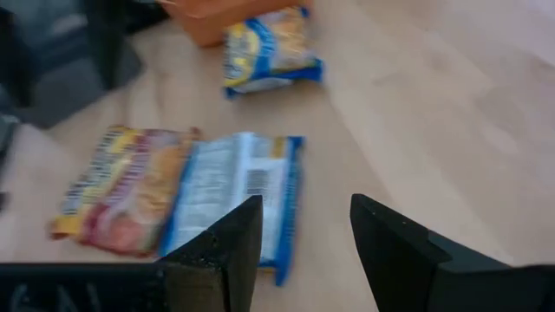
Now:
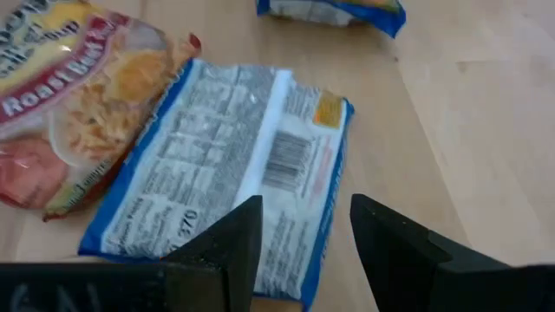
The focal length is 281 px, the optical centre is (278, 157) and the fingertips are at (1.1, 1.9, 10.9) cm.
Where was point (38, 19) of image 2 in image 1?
[109, 149]
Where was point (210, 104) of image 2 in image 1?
[209, 166]
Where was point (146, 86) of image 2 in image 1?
[173, 167]
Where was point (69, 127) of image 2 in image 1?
[139, 203]
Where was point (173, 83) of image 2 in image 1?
[186, 161]
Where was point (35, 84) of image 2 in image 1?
[115, 186]
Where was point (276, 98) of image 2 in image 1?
[244, 151]
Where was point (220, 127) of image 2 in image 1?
[217, 178]
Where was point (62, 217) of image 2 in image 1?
[146, 254]
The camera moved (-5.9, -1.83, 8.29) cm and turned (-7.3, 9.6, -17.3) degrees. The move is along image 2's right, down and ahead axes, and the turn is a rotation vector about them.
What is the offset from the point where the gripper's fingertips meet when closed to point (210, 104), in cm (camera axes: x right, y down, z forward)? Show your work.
Same point in image 1: (209, 166)
Lens distortion: small
With the camera's turn undone = (209, 166) rotated by (7.3, -9.6, 17.3) degrees = (162, 100)
Parallax in x = 162 − 210 = -48 px
Pixels from centre = 162 − 278 = -116 px
Depth = (focal length × move right − pixels from centre × move ahead) ÷ parallax = (281 × (-5.9) − (-116) × 8.29) ÷ (-48) = (-1657.9 − (-961.64)) ÷ (-48) = -696.26 ÷ (-48) = 14.5 cm
Right of the camera = (x − centre x) × depth ÷ focal length = (210 − 278) × 14.5 ÷ 281 = -3.5 cm
Down from the camera = (y − centre y) × depth ÷ focal length = (104 − 157) × 14.5 ÷ 281 = -2.7 cm
Offset = (right, down, depth) − fingertips = (-3.5, -2.7, 14.5) − (1.1, 1.9, 10.9) = (-4.6, -4.6, 3.6) cm
If I closed now, would that point be between the fingertips? no
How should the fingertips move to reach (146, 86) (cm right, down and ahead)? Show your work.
Same point in image 1: (173, 167)
Lens distortion: small
With the camera's turn undone = (173, 167) rotated by (7.3, -9.6, 17.3) degrees = (122, 89)
Parallax in x = 122 − 146 = -24 px
Pixels from centre = 122 − 278 = -156 px
Depth = (focal length × move right − pixels from centre × move ahead) ÷ parallax = (281 × (-5.9) − (-156) × 8.29) ÷ (-24) = (-1657.9 − (-1293.24)) ÷ (-24) = -364.66 ÷ (-24) = 15.2 cm
Right of the camera = (x − centre x) × depth ÷ focal length = (146 − 278) × 15.2 ÷ 281 = -7.1 cm
Down from the camera = (y − centre y) × depth ÷ focal length = (86 − 157) × 15.2 ÷ 281 = -3.8 cm
Offset = (right, down, depth) − fingertips = (-7.1, -3.8, 15.2) − (1.1, 1.9, 10.9) = (-8.2, -5.7, 4.3) cm
If I closed now, would that point be between the fingertips? no
